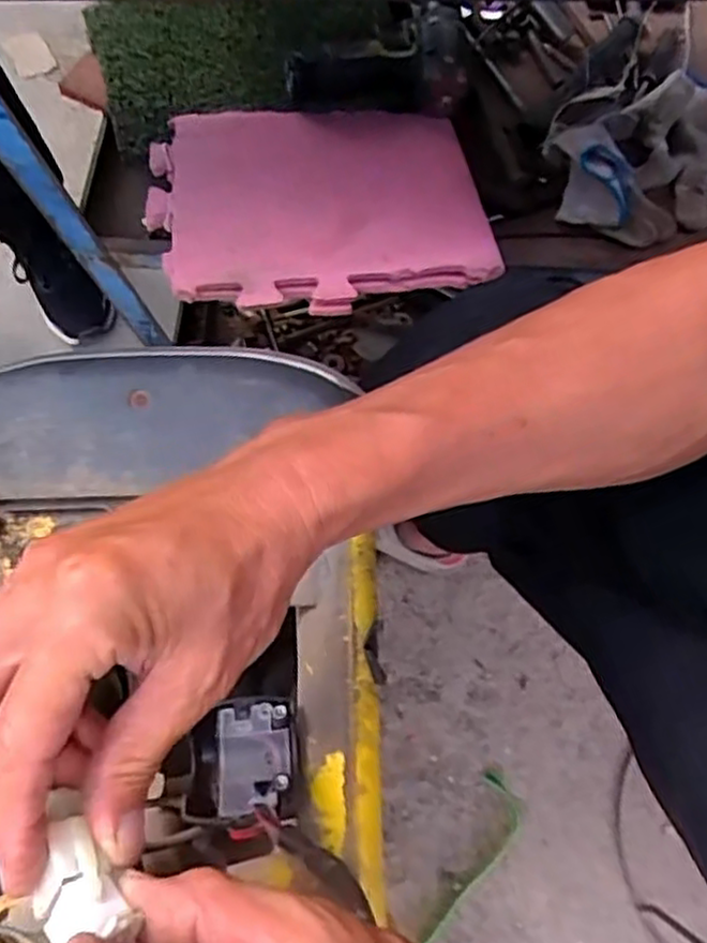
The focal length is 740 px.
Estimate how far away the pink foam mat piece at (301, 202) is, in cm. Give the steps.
Edge pixels: (145, 218), (487, 218)
Actual span ≈ 31.1 cm
Span in pixels = 487 - 145 = 342 px
Depth = focal length × actual span / span in pixels = 740 × 31.1 / 342 = 67.3 cm
